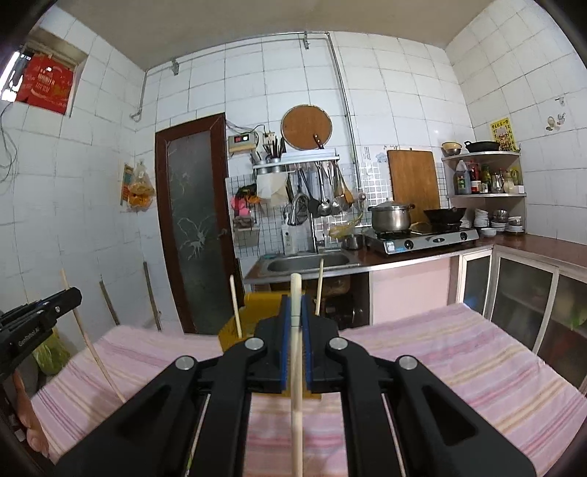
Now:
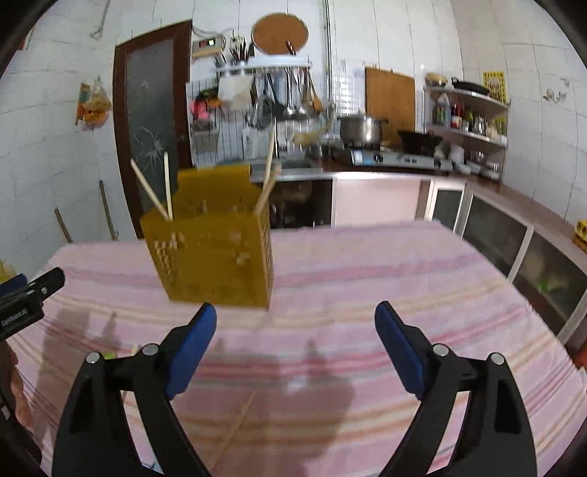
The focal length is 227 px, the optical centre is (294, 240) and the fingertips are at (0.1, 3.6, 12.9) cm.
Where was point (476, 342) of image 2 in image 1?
[489, 405]
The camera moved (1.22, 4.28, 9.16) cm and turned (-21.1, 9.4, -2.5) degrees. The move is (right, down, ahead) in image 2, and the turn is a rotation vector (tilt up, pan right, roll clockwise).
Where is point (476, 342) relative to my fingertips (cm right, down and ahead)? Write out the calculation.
Same point in image 1: (489, 405)
Lens distortion: too large to triangulate
Estimated depth: about 18.9 cm
Right of the camera: about 22.4 cm
Down from the camera: about 12.5 cm
Offset = (right, down, depth) - fingertips = (22.4, 12.5, 18.9) - (0.1, 3.6, 12.9) = (22.3, 8.9, 6.0) cm
Would closing now pinch that exact spot? no
